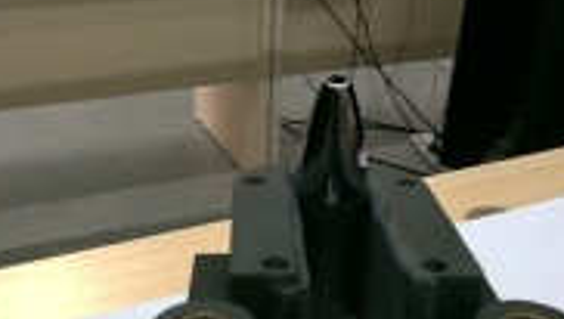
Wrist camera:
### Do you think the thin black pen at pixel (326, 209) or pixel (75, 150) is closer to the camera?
The thin black pen at pixel (326, 209).

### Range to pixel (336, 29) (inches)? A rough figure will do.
Around 68 in.

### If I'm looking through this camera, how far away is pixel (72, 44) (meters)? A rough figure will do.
Around 1.54 m.

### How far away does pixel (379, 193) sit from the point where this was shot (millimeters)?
Around 103 mm.

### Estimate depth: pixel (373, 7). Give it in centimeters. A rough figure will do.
Around 173 cm.

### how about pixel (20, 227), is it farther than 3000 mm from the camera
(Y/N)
N.

